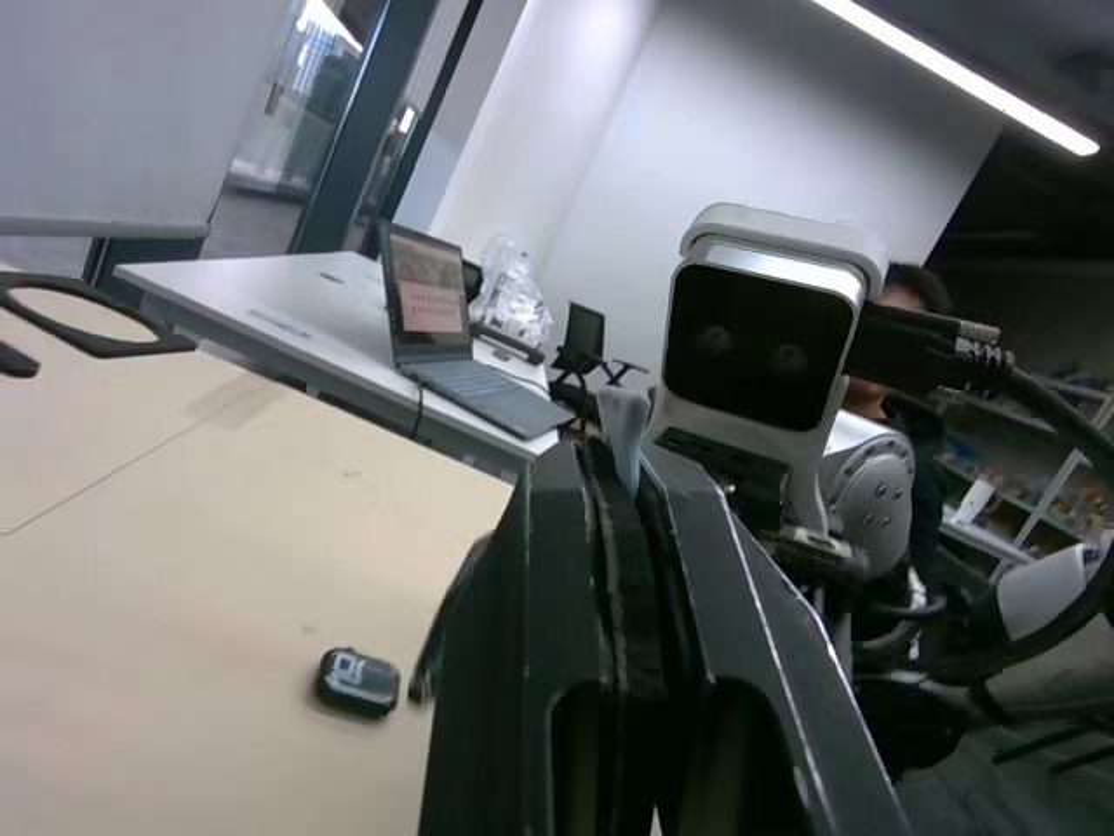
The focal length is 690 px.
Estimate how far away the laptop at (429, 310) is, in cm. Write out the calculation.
Physical size ≈ 38.0 cm
Endpoints: (382, 241), (516, 436)
Size in the image = sqrt((516 - 382)^2 + (436 - 241)^2) = 237 px
Distance from the camera = focal length * physical size / size in the image = 690 * 38.0 / 237 = 110.6 cm
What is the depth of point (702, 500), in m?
0.074
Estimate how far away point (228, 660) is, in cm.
31.1
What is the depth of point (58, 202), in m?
1.036
